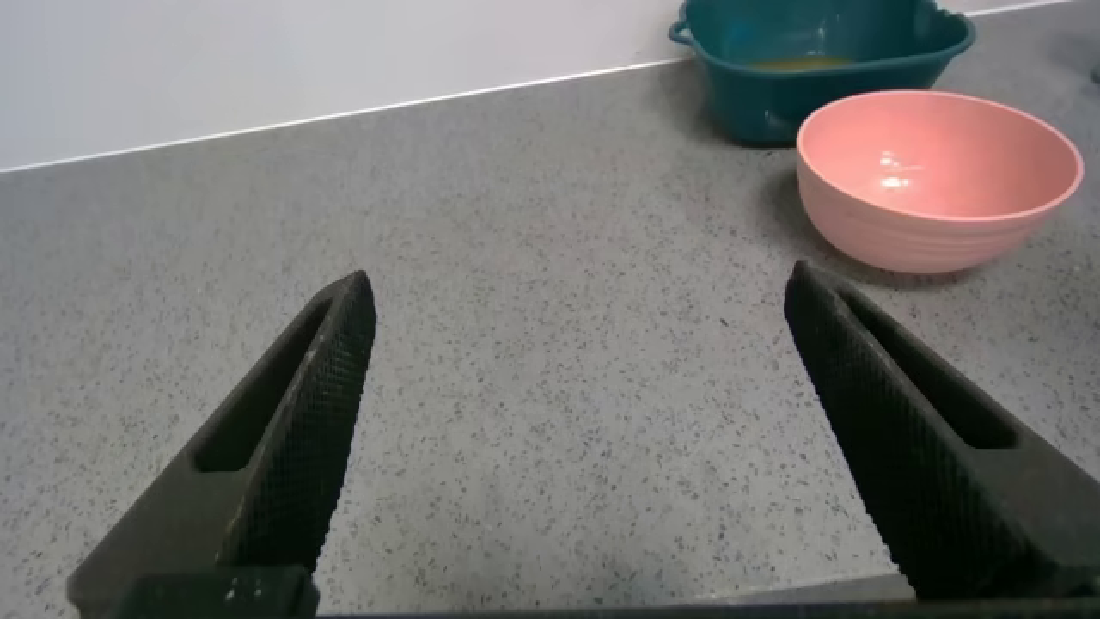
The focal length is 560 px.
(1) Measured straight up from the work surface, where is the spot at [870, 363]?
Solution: Its height is 18.9 cm.
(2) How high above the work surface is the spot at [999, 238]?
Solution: Its height is 4.7 cm.
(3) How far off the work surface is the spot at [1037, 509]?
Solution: Its height is 19.6 cm.
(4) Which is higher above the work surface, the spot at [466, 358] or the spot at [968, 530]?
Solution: The spot at [968, 530] is higher.
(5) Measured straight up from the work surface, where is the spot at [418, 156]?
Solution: Its height is 0.0 cm.
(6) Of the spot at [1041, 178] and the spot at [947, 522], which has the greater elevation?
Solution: It's the spot at [947, 522].
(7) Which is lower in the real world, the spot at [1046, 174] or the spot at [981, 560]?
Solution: The spot at [1046, 174] is lower.
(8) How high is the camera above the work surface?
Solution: The camera is at 26.7 cm.
